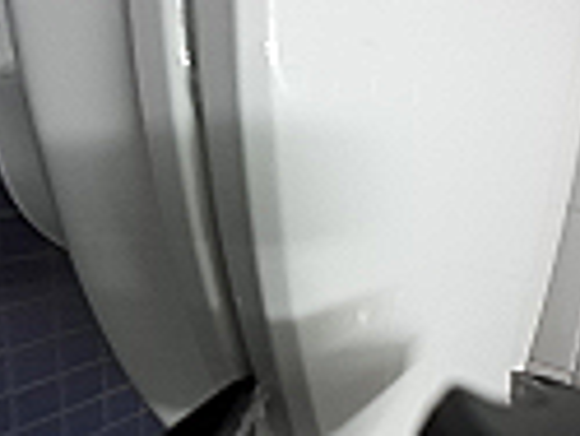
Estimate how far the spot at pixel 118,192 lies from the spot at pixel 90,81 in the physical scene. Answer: 31 millimetres or so.
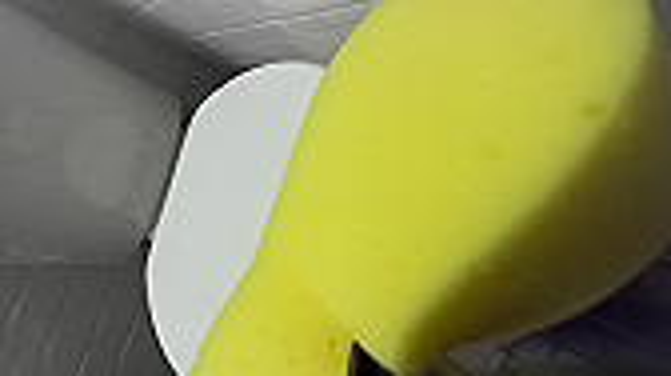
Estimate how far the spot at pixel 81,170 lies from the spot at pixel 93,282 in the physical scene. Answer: 397 millimetres or so.
